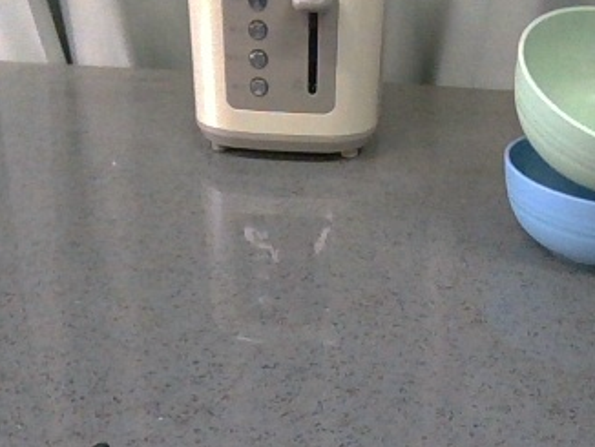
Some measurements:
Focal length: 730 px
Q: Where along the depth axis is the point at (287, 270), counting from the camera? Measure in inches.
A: 17.5 inches.
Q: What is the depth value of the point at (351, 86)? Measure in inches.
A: 22.3 inches.
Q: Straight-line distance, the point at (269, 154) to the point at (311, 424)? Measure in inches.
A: 13.5 inches.
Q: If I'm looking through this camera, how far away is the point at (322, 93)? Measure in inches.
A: 22.3 inches.
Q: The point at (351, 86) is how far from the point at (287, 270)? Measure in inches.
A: 7.3 inches.
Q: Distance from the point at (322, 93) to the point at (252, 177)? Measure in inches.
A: 3.3 inches.
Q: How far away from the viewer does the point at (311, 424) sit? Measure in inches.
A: 12.5 inches.
